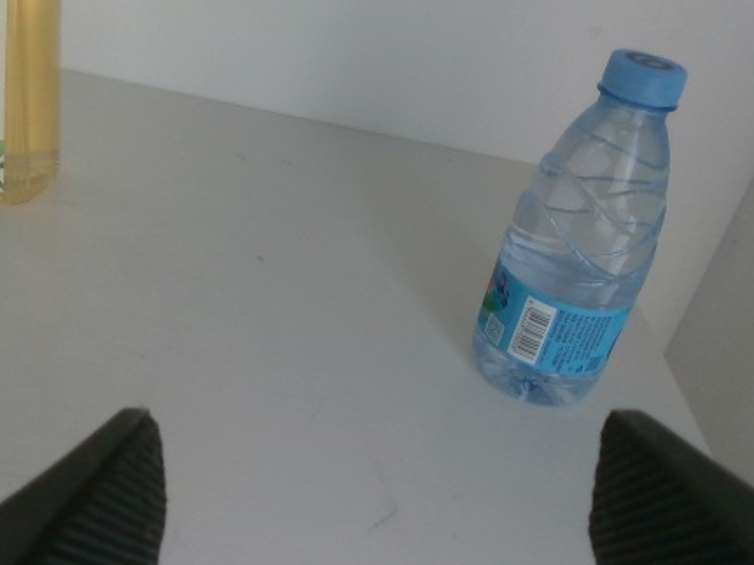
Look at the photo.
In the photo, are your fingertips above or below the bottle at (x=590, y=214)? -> below
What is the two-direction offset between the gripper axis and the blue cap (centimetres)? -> right 11.3, then up 2.5
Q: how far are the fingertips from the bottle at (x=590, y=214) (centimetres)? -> 25.1
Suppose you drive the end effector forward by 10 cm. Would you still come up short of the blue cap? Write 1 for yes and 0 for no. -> 1
